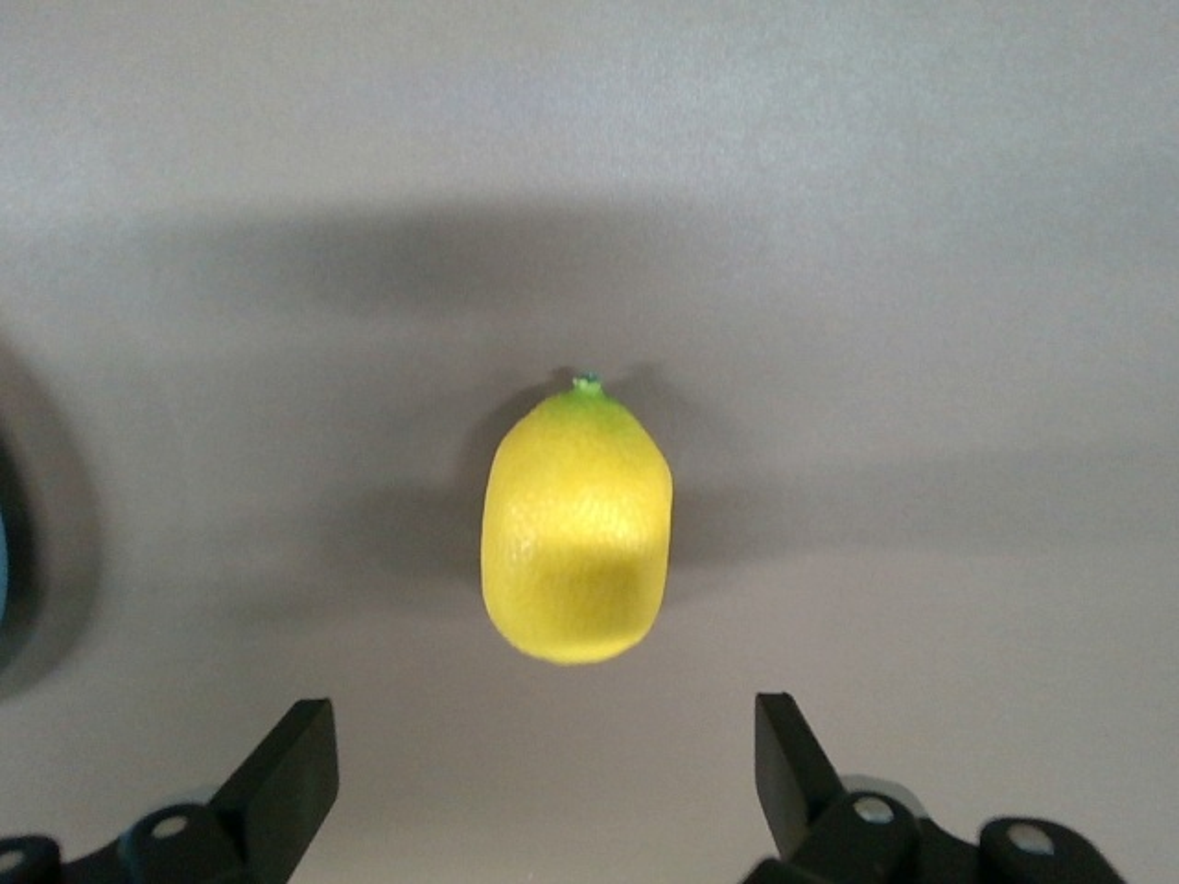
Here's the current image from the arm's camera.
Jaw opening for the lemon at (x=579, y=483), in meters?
0.054 m
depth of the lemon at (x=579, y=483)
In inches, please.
7.7 in
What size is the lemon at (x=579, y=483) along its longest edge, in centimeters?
8.7 cm
